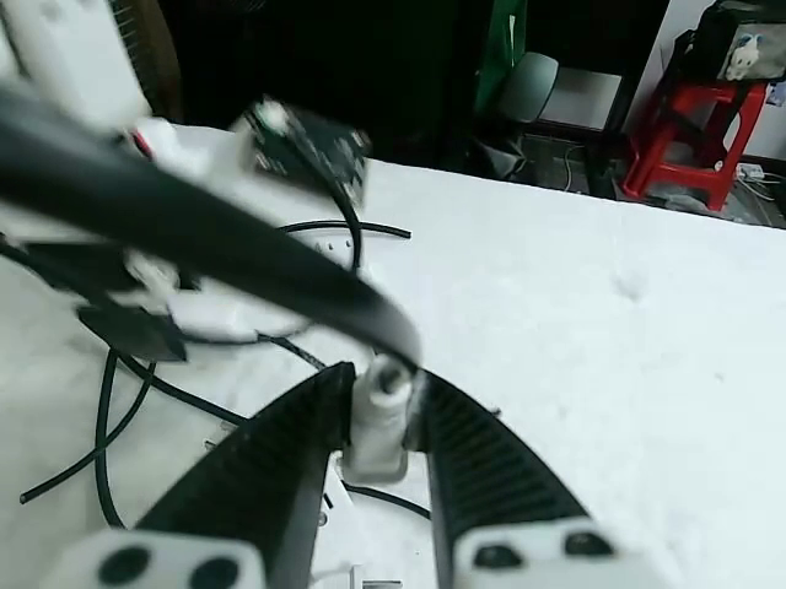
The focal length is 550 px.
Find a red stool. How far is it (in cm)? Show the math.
Position in the image: (665, 125)
Edge pixels: (642, 118), (739, 156)
Size in pixels = √((739 − 642)² + (156 − 118)²) = 104 px
True size ≈ 33.1 cm
Distance from the camera = focal length × true size / size in pixels = 550 × 33.1 / 104 = 175.0 cm
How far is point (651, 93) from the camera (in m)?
1.887
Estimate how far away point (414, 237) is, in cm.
41.7
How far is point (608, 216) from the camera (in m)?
0.464
